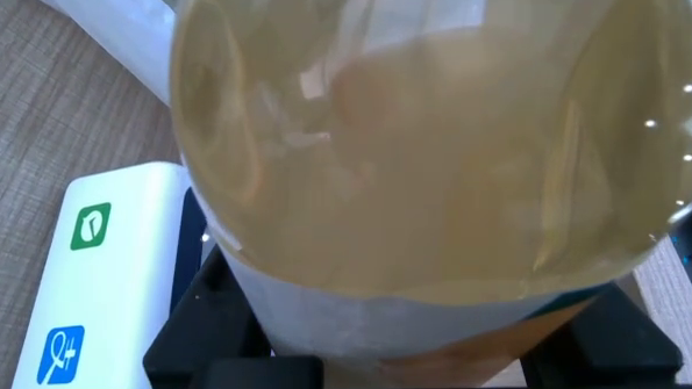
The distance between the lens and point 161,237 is 5.6 inches.
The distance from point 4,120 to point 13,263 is 2.2 inches.
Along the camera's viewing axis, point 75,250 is 5.8 inches out.
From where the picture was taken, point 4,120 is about 5.9 inches away.
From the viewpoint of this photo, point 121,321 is 5.0 inches away.
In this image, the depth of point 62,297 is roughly 5.5 inches.
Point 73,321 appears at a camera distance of 5.3 inches.
